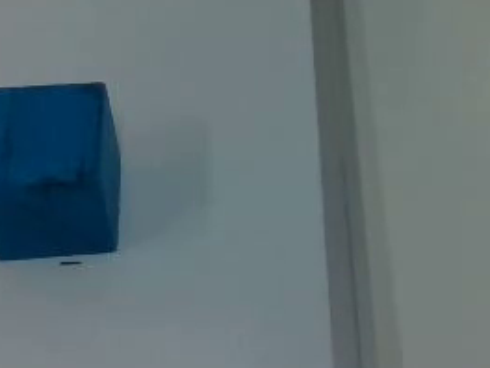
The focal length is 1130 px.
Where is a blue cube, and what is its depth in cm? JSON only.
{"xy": [43, 183], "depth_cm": 41.6}
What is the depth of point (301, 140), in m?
0.49
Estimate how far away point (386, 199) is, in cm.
47.4
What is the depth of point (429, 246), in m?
0.46
